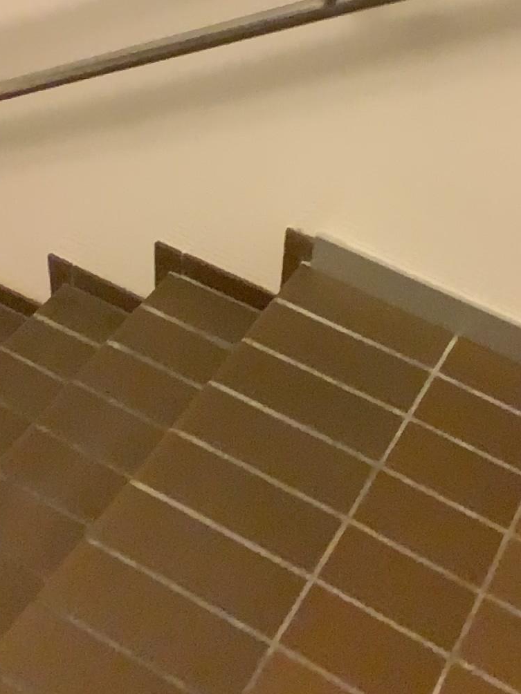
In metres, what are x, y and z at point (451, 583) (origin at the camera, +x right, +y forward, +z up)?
(0.26, 1.54, -0.32)

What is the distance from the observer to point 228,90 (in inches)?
69.4

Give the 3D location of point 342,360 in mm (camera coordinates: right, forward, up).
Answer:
(134, 1795, -22)

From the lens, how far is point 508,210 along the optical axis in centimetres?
161

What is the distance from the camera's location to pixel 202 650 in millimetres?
1462

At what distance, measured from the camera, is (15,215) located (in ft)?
7.61

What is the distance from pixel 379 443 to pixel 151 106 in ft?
2.30

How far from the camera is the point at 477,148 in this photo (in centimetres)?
157

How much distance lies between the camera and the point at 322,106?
168cm

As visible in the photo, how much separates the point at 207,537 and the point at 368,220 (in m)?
0.57

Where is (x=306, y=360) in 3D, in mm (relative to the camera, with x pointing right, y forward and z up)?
(75, 1799, -21)

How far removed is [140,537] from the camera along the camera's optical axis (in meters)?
1.57

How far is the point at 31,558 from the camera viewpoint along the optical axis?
1734mm

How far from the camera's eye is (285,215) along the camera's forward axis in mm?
1875
